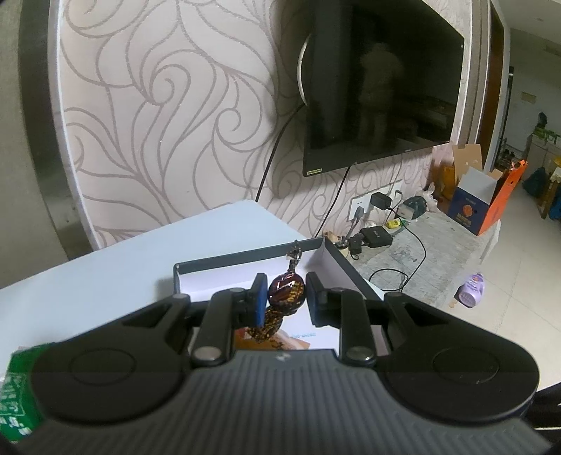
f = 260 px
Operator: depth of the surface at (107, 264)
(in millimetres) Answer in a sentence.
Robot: The range from the camera to the surface at (107, 264) is 282 millimetres.
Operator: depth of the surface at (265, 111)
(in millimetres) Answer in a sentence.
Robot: The range from the camera to the surface at (265, 111) is 513 millimetres.
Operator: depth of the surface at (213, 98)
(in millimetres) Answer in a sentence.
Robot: The range from the camera to the surface at (213, 98) is 434 millimetres.
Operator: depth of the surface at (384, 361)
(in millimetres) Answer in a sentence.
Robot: The range from the camera to the surface at (384, 361) is 55 millimetres.
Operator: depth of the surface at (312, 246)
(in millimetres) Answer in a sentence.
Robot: The range from the camera to the surface at (312, 246) is 290 millimetres.
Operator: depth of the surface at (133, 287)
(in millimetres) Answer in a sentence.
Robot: The range from the camera to the surface at (133, 287) is 256 millimetres.
